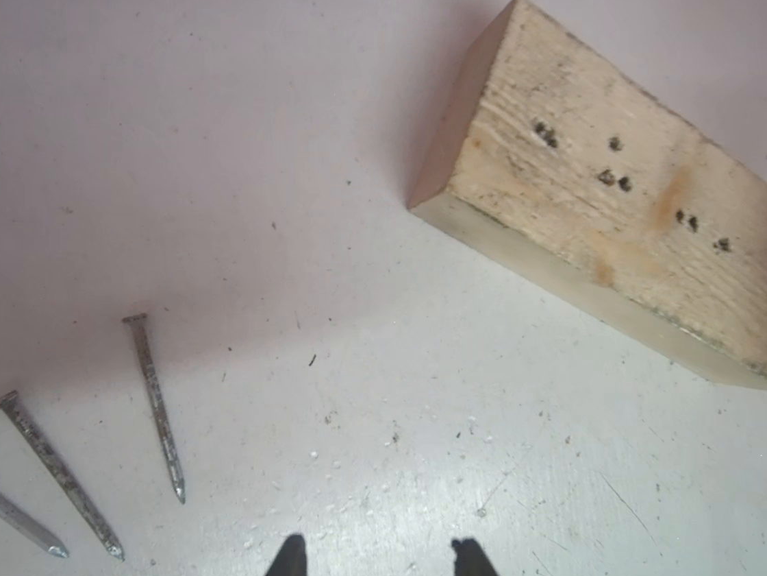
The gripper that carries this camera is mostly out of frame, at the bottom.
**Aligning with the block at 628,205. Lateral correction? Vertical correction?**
right by 104 millimetres, then up by 37 millimetres

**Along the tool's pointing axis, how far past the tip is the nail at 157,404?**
72 millimetres

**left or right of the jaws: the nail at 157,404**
left

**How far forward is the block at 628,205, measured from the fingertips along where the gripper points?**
123 millimetres

